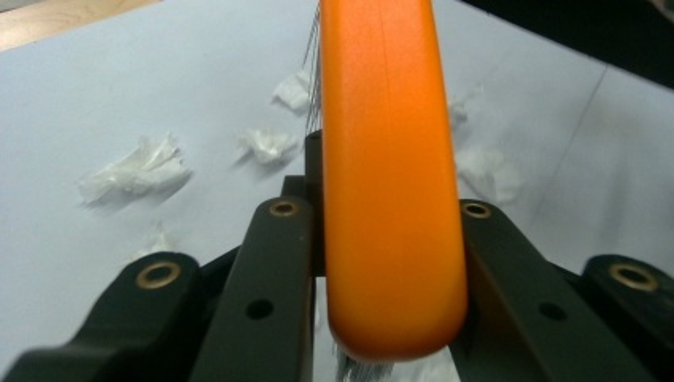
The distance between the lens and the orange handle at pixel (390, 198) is 7.2 cm.
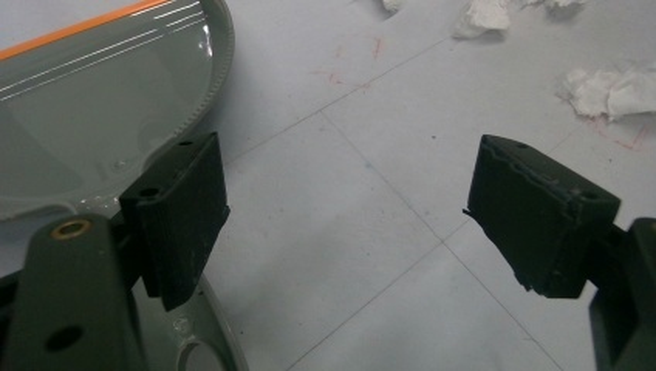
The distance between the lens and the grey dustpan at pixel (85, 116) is 17.9 cm.
